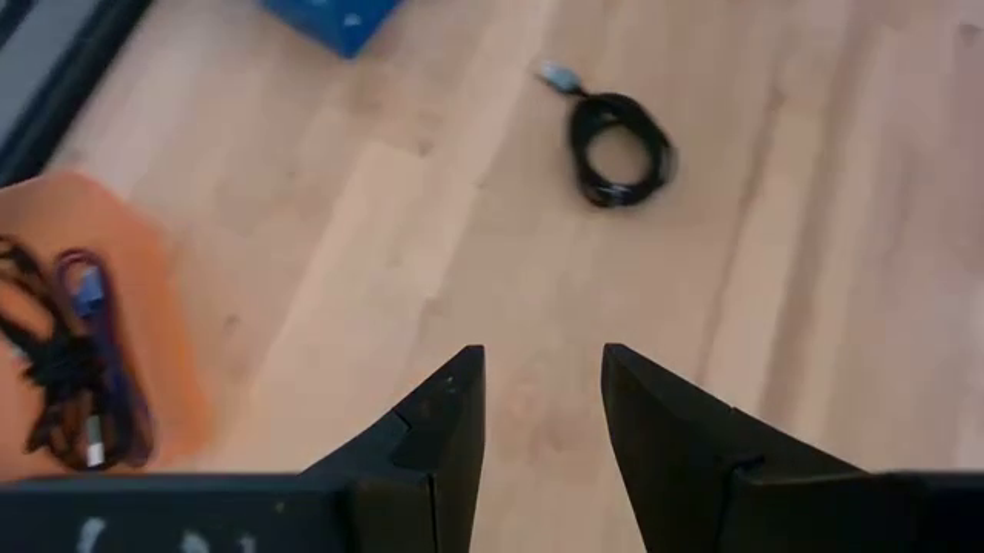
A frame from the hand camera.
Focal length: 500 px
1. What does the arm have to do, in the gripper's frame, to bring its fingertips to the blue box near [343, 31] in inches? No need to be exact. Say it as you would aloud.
Left five inches, up four inches and forward twelve inches
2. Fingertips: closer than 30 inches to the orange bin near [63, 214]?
Yes
